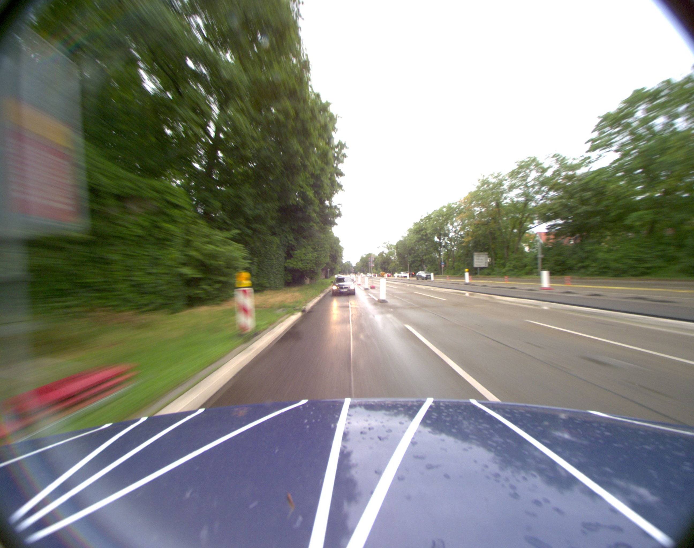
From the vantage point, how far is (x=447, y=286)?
23.1 metres

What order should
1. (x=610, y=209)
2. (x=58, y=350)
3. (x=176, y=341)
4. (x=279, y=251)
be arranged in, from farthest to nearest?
(x=610, y=209), (x=279, y=251), (x=176, y=341), (x=58, y=350)

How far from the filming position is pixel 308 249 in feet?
70.2

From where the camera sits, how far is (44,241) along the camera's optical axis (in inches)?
79.3

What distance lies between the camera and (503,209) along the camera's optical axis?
40715 millimetres

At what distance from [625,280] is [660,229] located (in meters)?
11.8

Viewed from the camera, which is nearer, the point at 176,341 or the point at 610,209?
the point at 176,341

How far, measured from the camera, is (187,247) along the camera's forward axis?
9.98 m

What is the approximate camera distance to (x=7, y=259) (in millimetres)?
4232

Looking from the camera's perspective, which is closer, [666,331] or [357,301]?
[666,331]

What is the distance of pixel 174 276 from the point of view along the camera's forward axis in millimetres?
8486

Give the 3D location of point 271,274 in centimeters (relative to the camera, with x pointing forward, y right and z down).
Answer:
(1893, -595, -17)

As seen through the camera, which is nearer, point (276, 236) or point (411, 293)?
point (411, 293)

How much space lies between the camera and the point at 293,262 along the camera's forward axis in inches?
836

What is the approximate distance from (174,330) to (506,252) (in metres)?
45.1

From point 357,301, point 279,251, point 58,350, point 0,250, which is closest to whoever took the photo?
point 0,250

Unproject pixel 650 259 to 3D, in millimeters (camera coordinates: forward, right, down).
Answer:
(20021, 24832, -1440)

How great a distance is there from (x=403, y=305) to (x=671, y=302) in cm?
1041

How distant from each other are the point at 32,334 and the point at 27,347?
9.4 inches

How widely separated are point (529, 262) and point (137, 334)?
1549 inches

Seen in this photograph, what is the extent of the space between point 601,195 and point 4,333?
3931 centimetres

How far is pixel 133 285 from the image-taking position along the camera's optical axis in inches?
313

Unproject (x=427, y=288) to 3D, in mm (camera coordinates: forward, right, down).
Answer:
(22045, 7123, 1082)
